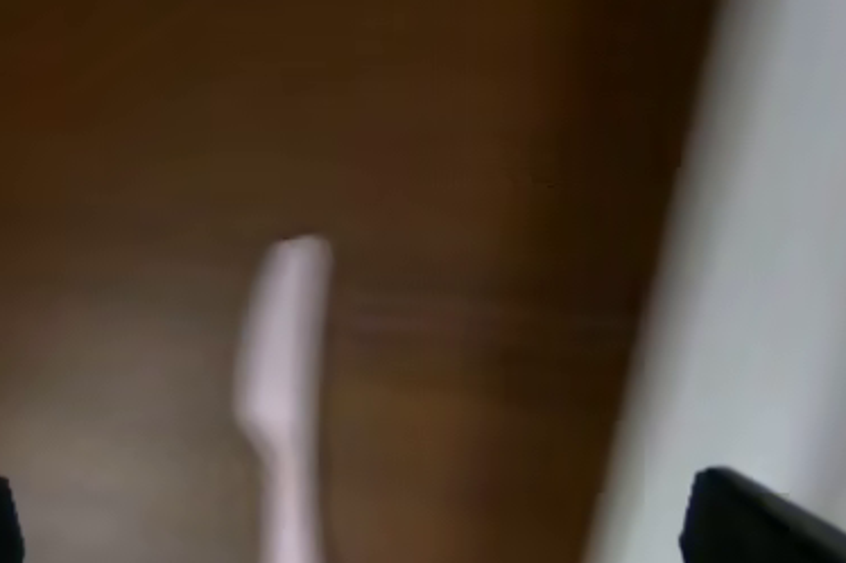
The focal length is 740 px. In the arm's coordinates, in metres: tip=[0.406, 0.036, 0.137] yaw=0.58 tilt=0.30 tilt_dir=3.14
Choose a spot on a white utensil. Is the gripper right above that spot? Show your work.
White utensil: pixel (277, 369)
Going straight down, the gripper lands at: (471, 230)
Gap right in the image ~ -0.065 m
Gap up in the image ~ -0.055 m
Image right, in the arm's axes = (cos(yaw), sin(yaw)) = (cos(0.58), sin(0.58)) = (0.836, 0.548)
Image up, in the arm's axes = (-sin(yaw), cos(yaw)) = (-0.548, 0.836)
Move = gap right * image right + gap up * image up = -0.065 * (0.836, 0.548) + (-0.055) * (-0.548, 0.836) = (-0.024, -0.082) m
Target = tip + move = (0.406, 0.036) + (-0.024, -0.082) = (0.382, -0.046) m
Distance to move = sqrt((-0.024)**2 + (-0.082)**2) = 0.085 m
Lined up (within 0.02 m)? 0.085 >= 0.02, so no
